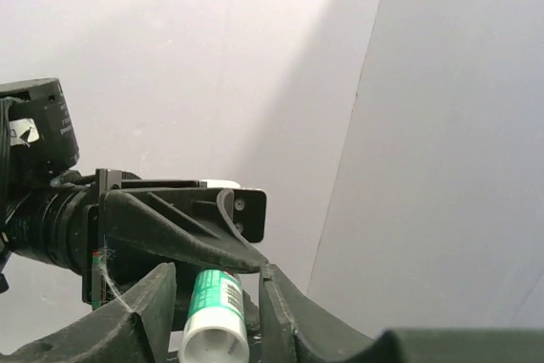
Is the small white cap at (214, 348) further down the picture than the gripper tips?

Yes.

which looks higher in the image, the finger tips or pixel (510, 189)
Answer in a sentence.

In the image, pixel (510, 189) appears higher than the finger tips.

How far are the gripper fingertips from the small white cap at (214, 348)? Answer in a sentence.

Measured at the fingertips, my distance to the small white cap at (214, 348) is 3 centimetres.

